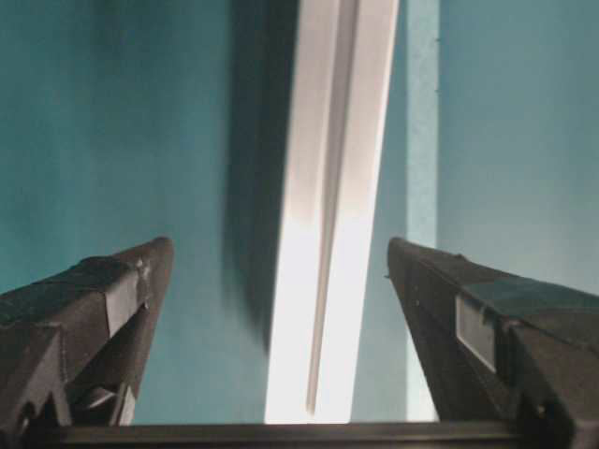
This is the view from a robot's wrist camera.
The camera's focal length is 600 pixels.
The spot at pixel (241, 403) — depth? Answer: 27.4 centimetres
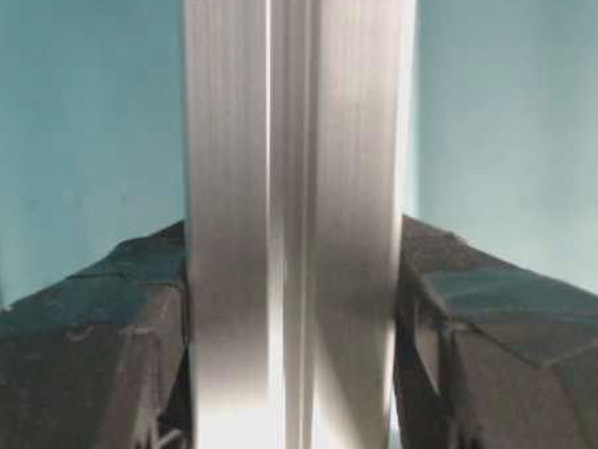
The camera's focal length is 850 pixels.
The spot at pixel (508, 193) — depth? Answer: 38.7 centimetres
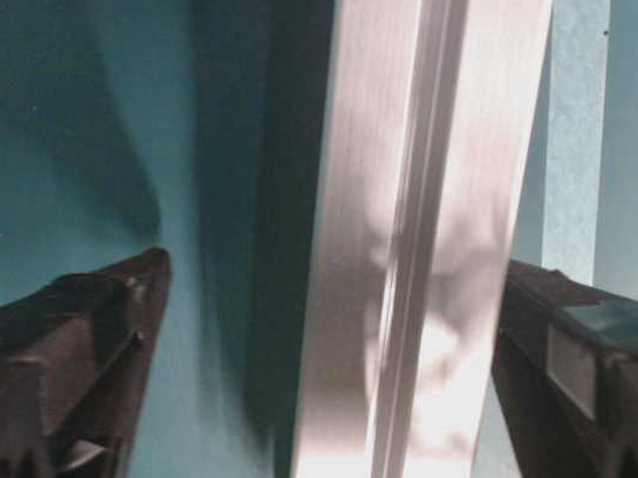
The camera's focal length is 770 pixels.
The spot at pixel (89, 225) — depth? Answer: 17.8 centimetres
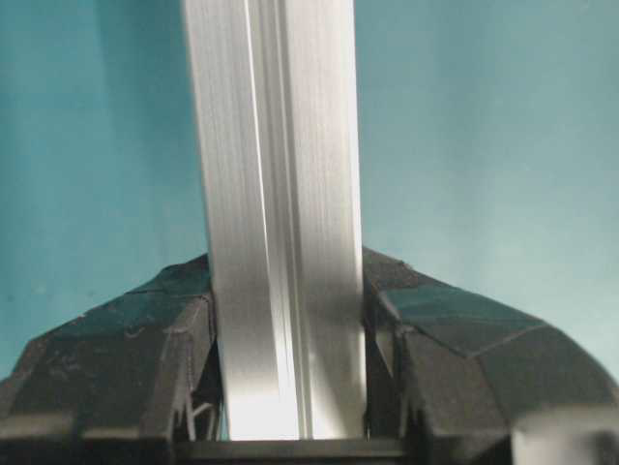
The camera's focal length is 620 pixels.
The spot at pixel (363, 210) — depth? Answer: 30.7 centimetres
